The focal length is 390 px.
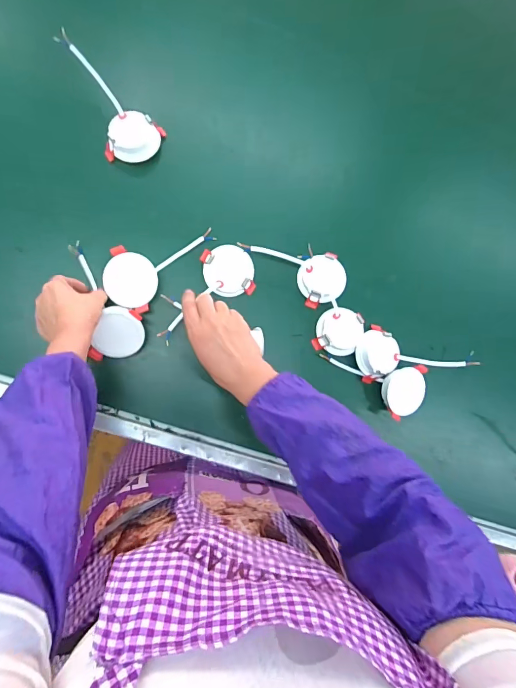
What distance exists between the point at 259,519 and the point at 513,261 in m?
0.824

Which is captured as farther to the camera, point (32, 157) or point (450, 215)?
point (450, 215)

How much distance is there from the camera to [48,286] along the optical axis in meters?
0.468

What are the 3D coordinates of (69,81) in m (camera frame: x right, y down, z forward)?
(-0.356, -0.495, 0.730)

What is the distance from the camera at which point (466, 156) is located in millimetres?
1005

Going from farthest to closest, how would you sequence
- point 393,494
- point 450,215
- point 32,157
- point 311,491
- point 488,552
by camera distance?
point 450,215 → point 32,157 → point 311,491 → point 393,494 → point 488,552

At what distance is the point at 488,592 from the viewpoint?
10.78 inches

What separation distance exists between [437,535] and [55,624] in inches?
11.19

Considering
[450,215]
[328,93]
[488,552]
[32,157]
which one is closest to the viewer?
[488,552]

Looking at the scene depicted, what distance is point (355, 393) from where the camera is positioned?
0.612 metres

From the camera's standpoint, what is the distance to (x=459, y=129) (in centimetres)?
98.0

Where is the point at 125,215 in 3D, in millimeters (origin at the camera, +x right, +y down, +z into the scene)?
(-206, -200, 604)

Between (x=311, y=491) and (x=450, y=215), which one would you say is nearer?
(x=311, y=491)

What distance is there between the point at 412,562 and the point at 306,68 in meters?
0.883

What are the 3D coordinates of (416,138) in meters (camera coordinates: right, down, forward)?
(0.411, -0.533, 1.005)

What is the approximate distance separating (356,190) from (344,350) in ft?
1.763

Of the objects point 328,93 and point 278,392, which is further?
point 328,93

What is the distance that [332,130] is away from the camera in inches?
34.04

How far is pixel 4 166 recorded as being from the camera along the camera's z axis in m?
0.683

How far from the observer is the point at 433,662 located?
25.2 centimetres

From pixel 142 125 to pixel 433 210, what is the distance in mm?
785

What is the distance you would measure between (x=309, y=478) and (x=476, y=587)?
15.9cm

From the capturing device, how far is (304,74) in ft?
2.622
